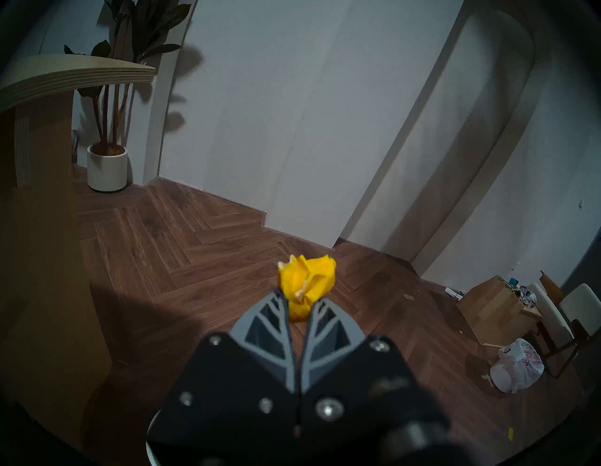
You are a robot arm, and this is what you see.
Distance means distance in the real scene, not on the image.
Next, the distance between the spot at pixel 448,215 and the spot at pixel 433,58. Roughly is fine. Use a full sentence.
The vector from the spot at pixel 448,215 to the spot at pixel 433,58 has a length of 1.1 metres.
Please determine how far apart the spot at pixel 436,175 and the spot at pixel 86,177 are. Roughly is fine. Use a full sentence.
The vector from the spot at pixel 436,175 to the spot at pixel 86,177 has a length of 2.2 metres.
Compared with the spot at pixel 448,215, is the spot at pixel 352,273 closer to the camera? True or false?
true
How far back from the lens is the spot at pixel 436,175? Roughly is fine. Use a full sentence.
Seen from the camera, the spot at pixel 436,175 lies at a depth of 1.5 metres.
If I'm looking through this camera, how far away is the spot at pixel 438,316? Roughly is fine. Use a full sentence.
In this image, the depth of the spot at pixel 438,316 is roughly 1.4 metres.
Depth estimate for the spot at pixel 86,177, please. Roughly is fine. Use a full sentence.
The scene depth at the spot at pixel 86,177 is 1.1 metres.
